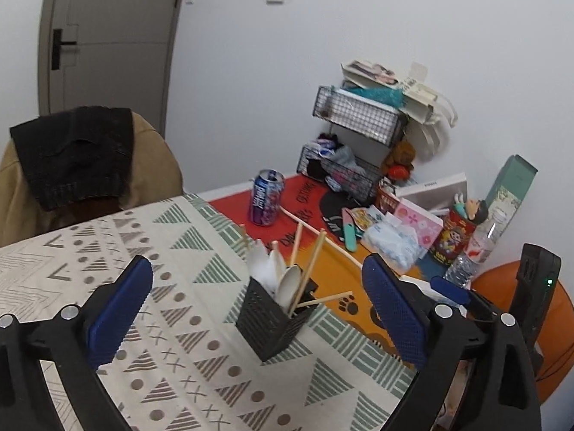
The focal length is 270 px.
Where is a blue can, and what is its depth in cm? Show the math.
Position in the image: (269, 184)
Edges: (262, 225), (271, 169)
Apparent span = √((271 - 262)² + (225 - 169)²) = 57 px
True span ≈ 12.2 cm
Depth = focal length · true span / apparent span = 270 · 12.2 / 57 = 57.8 cm
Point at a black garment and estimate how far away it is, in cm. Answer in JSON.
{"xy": [75, 155], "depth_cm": 47.1}
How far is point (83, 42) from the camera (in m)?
1.105
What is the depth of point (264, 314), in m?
0.281
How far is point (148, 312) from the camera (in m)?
0.327
